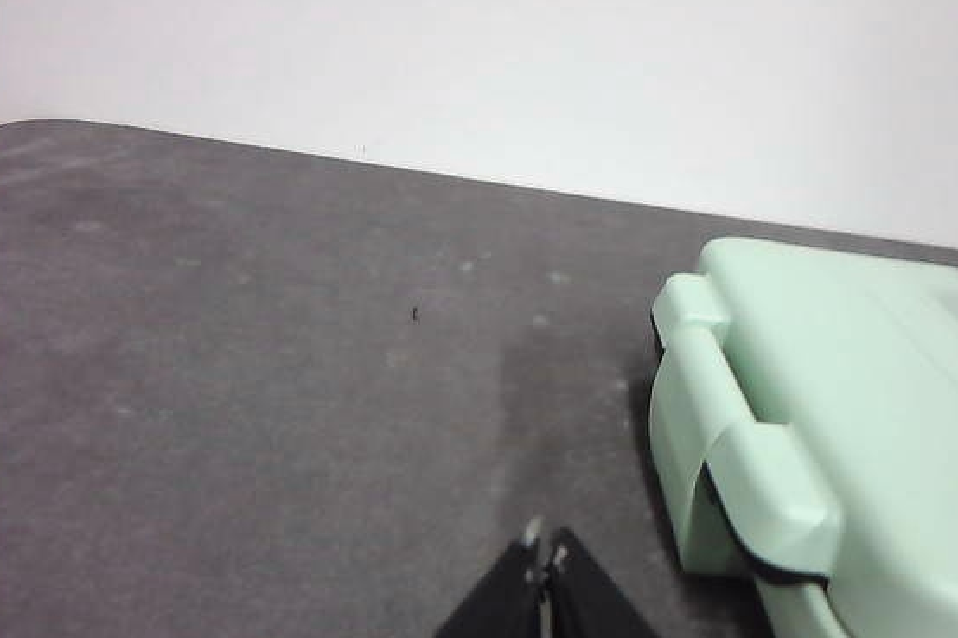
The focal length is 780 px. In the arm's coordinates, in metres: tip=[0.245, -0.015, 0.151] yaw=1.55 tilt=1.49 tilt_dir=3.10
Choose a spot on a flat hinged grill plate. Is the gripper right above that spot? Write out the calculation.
Flat hinged grill plate: at (896, 453)
Going straight down, the gripper lands: below the picture
Error right in the picture: about 0.116 m
Error up in the picture: about 0.111 m
Picture right, in the arm's axes = (cos(yaw), sin(yaw)) = (cos(1.55), sin(1.55)) = (0.021, 1.000)
Picture up, in the arm's axes = (-sin(yaw), cos(yaw)) = (-1.000, 0.021)
Move = error right * picture right + error up * picture up = 0.116 * (0.021, 1.000) + 0.111 * (-1.000, 0.021) = (-0.109, 0.118) m
Goal = tip + move = (0.245, -0.015) + (-0.109, 0.118) = (0.136, 0.103) m
Distance to move = sqrt((-0.109)^2 + 0.118^2) = 0.161 m
Lined up (within 0.02 m)? 0.161 >= 0.02, so no
